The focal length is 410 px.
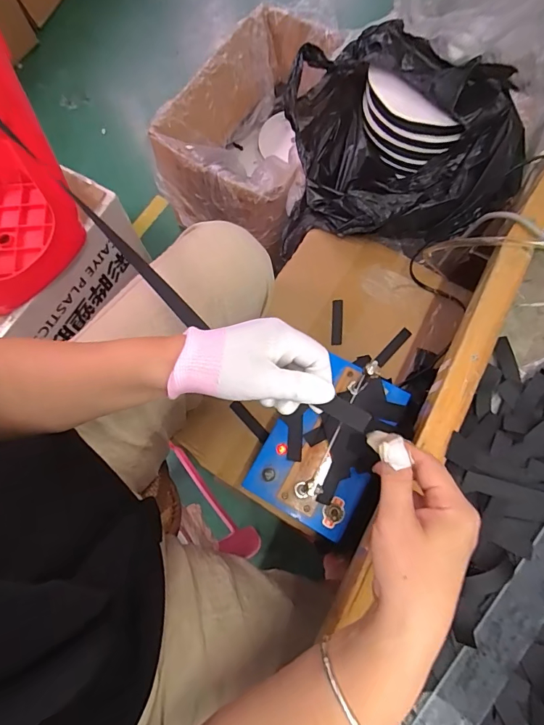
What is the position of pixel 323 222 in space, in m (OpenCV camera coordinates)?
(0.083, -0.224, 0.652)

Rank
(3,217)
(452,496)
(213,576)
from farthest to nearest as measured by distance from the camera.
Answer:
1. (3,217)
2. (213,576)
3. (452,496)

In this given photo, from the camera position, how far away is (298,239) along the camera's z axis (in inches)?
26.12

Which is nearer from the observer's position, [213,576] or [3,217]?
[213,576]

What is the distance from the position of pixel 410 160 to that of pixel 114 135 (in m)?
1.213

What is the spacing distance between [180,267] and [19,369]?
8.38 inches

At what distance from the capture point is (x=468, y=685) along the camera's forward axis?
0.314 m

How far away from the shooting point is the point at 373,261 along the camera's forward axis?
63.6cm

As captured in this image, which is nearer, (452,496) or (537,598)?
(452,496)

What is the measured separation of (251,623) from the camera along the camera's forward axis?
1.404 ft

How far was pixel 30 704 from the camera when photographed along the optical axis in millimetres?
192

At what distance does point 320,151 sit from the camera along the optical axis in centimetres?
67.9

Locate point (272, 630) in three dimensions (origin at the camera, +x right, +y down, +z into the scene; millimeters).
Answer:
(0, 282, 431)

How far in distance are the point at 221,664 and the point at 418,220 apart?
1.968 feet

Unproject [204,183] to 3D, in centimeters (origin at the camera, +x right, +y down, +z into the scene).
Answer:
(-14.9, -39.3, 89.9)

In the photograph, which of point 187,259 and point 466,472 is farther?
point 187,259

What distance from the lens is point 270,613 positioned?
0.439 m

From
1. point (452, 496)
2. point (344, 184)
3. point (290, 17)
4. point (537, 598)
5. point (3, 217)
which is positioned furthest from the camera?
point (290, 17)

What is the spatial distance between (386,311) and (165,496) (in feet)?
1.372

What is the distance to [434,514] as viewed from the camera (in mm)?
259

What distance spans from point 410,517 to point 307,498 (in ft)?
0.566

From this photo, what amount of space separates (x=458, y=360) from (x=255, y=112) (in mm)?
1020

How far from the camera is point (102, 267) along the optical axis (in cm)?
95.8
